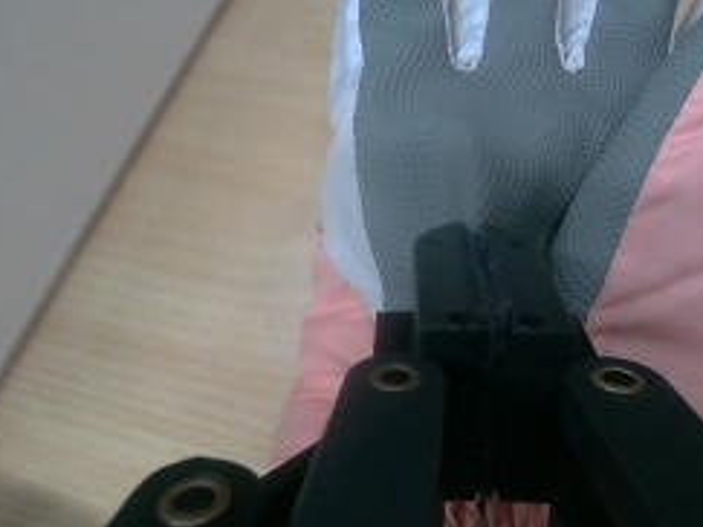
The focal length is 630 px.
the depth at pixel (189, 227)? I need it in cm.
24.9 cm
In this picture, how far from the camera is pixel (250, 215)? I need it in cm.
24.3 cm
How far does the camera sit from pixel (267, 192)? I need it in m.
0.246 m
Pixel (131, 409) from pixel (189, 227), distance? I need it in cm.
7.1 cm
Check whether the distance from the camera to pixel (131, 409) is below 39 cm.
yes
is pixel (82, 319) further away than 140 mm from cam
yes
